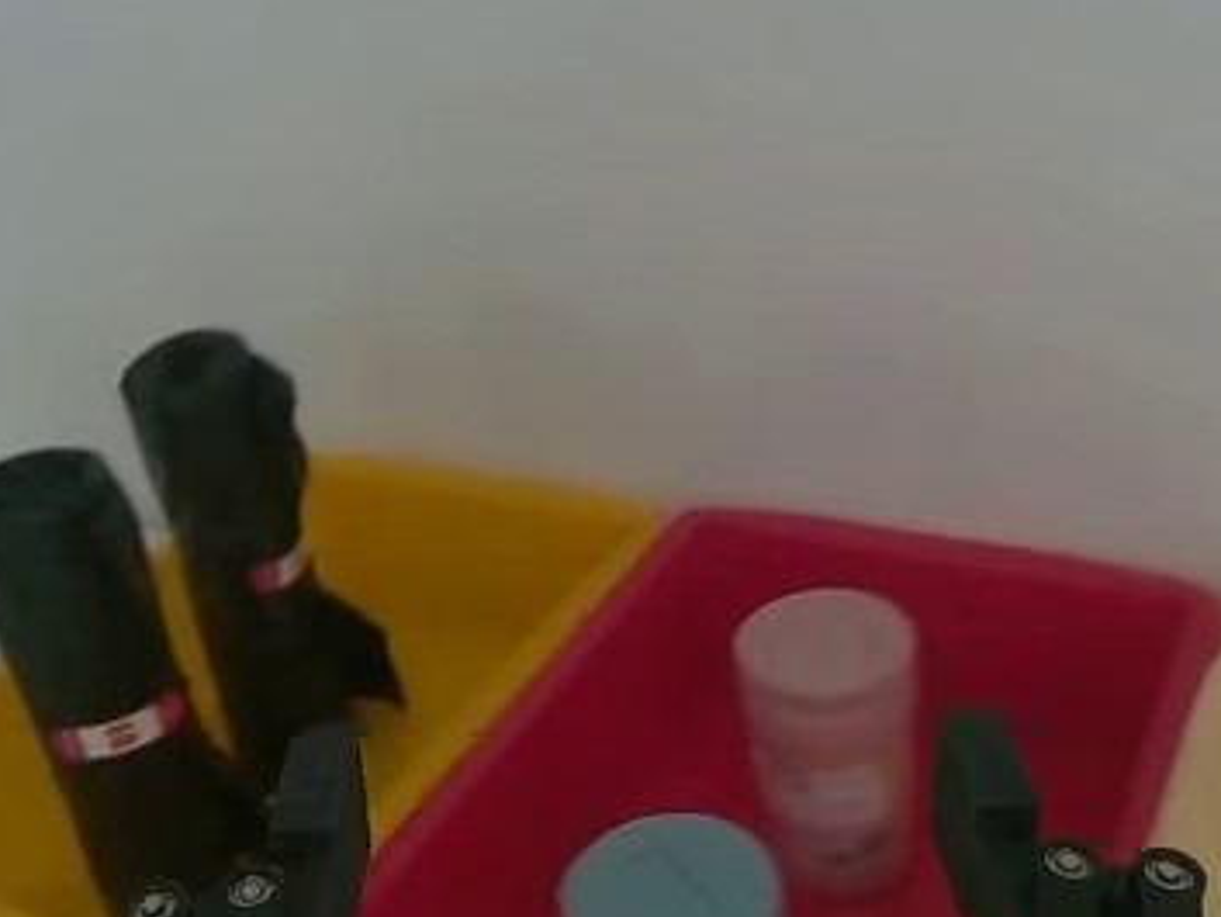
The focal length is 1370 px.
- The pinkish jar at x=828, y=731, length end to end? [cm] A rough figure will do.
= 9
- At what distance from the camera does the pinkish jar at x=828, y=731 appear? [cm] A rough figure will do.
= 37
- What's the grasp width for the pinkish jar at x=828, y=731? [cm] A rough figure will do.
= 5
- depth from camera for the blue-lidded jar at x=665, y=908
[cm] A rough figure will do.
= 30
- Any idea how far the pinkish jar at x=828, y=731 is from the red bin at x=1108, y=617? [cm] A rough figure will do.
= 11
